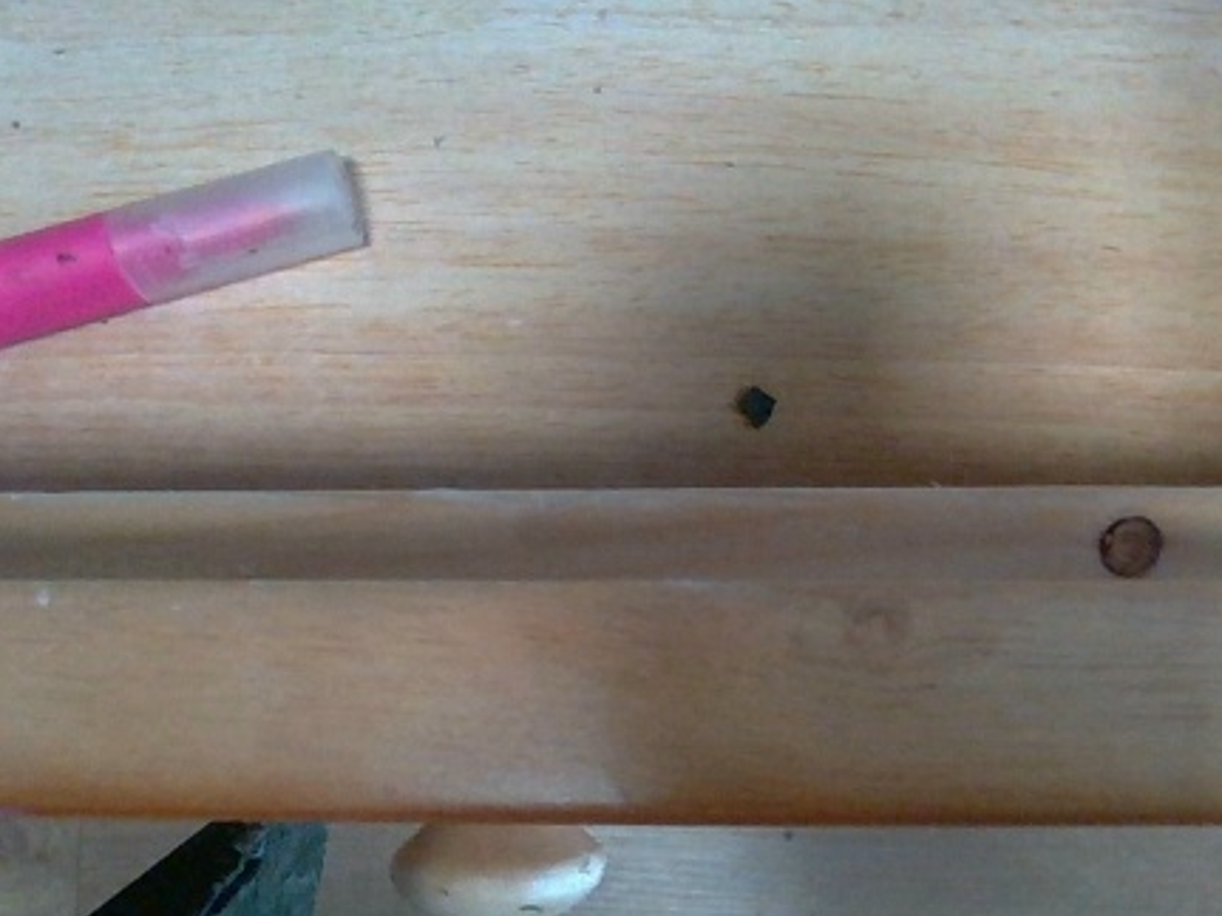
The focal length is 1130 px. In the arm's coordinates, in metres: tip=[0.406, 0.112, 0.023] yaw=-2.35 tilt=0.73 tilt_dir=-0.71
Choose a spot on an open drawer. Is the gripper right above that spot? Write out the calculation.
Open drawer: pixel (670, 662)
Where the gripper would land: (759, 786)
Offset right in the image: about -0.005 m
Offset up in the image: about 0.008 m
Image right, in the arm's axes = (cos(yaw), sin(yaw)) = (cos(-2.35), sin(-2.35)) = (-0.703, -0.711)
Image up, in the arm's axes = (-sin(yaw), cos(yaw)) = (0.711, -0.703)
Move = offset right * image right + offset up * image up = -0.005 * (-0.703, -0.711) + 0.008 * (0.711, -0.703) = (0.009, -0.002) m
Target = tip + move = (0.406, 0.112) + (0.009, -0.002) = (0.415, 0.110) m
Distance to move = sqrt(0.009^2 + (-0.002)^2) = 0.009 m
Lined up (within 0.02 m)? 0.009 < 0.02, so yes
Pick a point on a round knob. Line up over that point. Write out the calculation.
Round knob: pixel (503, 872)
Where the gripper would land: (759, 786)
Offset right in the image: about -0.027 m
Offset up in the image: about -0.010 m
Image right, in the arm's axes = (cos(yaw), sin(yaw)) = (cos(-2.35), sin(-2.35)) = (-0.703, -0.711)
Image up, in the arm's axes = (-sin(yaw), cos(yaw)) = (0.711, -0.703)
Move = offset right * image right + offset up * image up = -0.027 * (-0.703, -0.711) + (-0.010) * (0.711, -0.703) = (0.012, 0.026) m
Target = tip + move = (0.406, 0.112) + (0.012, 0.026) = (0.418, 0.138) m
Distance to move = sqrt(0.012^2 + 0.026^2) = 0.029 m
Lined up to begin with (within 0.02 m)? 0.029 >= 0.02, so no
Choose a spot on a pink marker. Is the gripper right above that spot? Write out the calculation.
Pink marker: pixel (49, 285)
Where the gripper would land: (759, 786)
Offset right in the image: about -0.099 m
Offset up in the image: about 0.068 m
Image right, in the arm's axes = (cos(yaw), sin(yaw)) = (cos(-2.35), sin(-2.35)) = (-0.703, -0.711)
Image up, in the arm's axes = (-sin(yaw), cos(yaw)) = (0.711, -0.703)
Move = offset right * image right + offset up * image up = -0.099 * (-0.703, -0.711) + 0.068 * (0.711, -0.703) = (0.118, 0.023) m
Target = tip + move = (0.406, 0.112) + (0.118, 0.023) = (0.524, 0.135) m
Distance to move = sqrt(0.118^2 + 0.023^2) = 0.120 m
Lined up (within 0.02 m)? 0.120 >= 0.02, so no
